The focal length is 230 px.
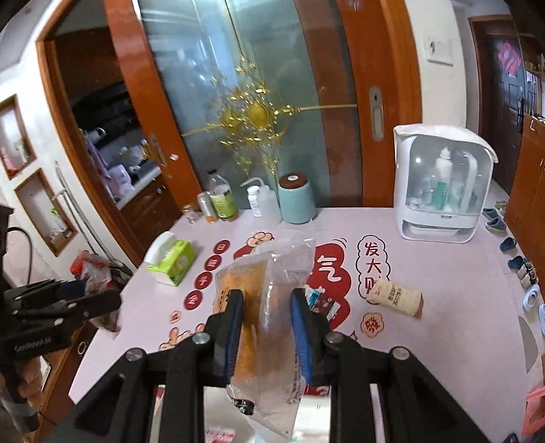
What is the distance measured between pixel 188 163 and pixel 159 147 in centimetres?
16.3

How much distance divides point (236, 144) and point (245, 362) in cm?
72.1

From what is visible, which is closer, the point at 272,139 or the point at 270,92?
the point at 270,92

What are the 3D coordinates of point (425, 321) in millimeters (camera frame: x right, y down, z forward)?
(320, 199, 349)

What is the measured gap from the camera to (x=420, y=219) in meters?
0.466

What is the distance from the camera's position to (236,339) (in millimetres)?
83

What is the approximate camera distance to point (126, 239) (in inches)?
49.76

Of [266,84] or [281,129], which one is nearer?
[266,84]

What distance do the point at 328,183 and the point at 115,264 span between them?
64.03 inches

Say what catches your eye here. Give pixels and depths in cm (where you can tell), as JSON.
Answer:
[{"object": "pink table", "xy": [459, 314]}, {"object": "beige packet", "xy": [395, 297], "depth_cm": 40.2}]

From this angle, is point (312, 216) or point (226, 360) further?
point (312, 216)

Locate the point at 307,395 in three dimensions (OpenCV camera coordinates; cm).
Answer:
(5.4, 25.0, 24.7)

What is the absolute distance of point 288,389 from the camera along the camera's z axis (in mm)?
103

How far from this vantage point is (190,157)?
2.559 ft

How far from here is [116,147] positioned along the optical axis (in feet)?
5.323

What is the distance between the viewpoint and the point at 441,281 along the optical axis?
0.406m

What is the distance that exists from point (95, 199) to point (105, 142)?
2.837 ft

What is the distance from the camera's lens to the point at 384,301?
0.408 meters
